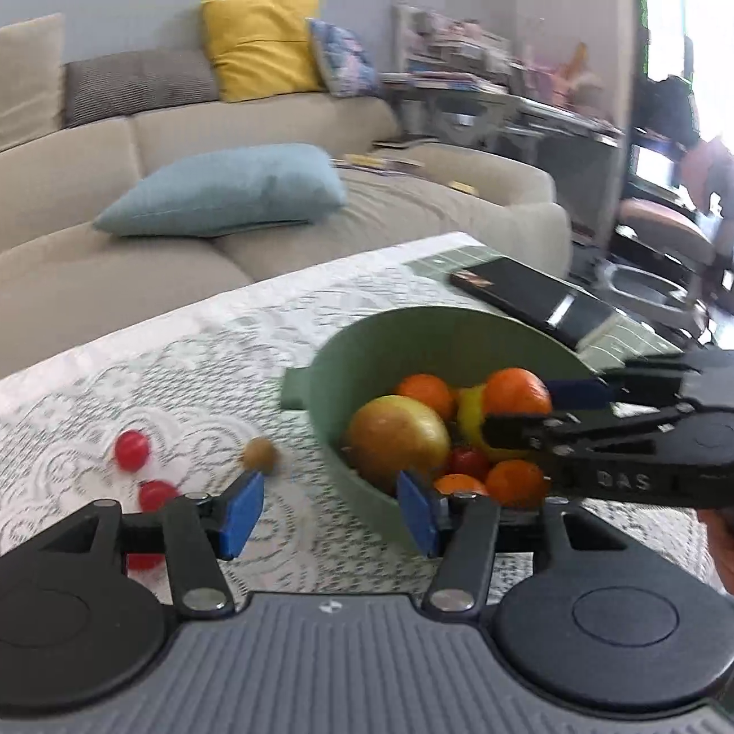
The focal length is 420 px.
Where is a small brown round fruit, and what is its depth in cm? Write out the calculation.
Location: (260, 453)
Edge pixels: (242, 451), (279, 459)
Span in the image = √((279 − 242)² + (459 − 451)²) = 38 px
Physical span ≈ 2.7 cm
Distance = focal length × physical span / span in the image = 420 × 2.7 / 38 = 29.8 cm
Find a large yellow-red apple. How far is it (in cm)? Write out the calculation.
Location: (397, 437)
Edge pixels: (347, 454), (446, 429)
Span in the image = √((446 − 347)² + (454 − 429)²) = 102 px
Physical span ≈ 6.5 cm
Distance = focal length × physical span / span in the image = 420 × 6.5 / 102 = 26.8 cm
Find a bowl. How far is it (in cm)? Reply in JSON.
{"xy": [413, 338], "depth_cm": 32.0}
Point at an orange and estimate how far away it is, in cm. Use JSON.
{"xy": [516, 390], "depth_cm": 20.7}
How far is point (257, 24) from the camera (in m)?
1.00
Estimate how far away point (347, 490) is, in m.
0.20
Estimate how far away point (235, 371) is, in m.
0.39
